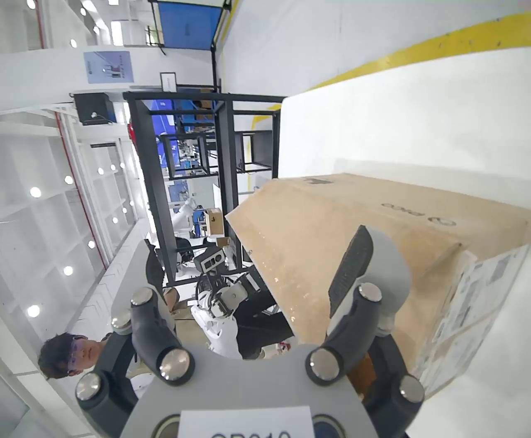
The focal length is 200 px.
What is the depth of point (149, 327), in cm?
6.8
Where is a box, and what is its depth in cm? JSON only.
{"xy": [439, 234], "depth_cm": 12.5}
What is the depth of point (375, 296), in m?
0.070
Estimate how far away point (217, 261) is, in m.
0.449
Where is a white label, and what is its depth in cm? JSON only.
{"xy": [277, 422], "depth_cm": 4.5}
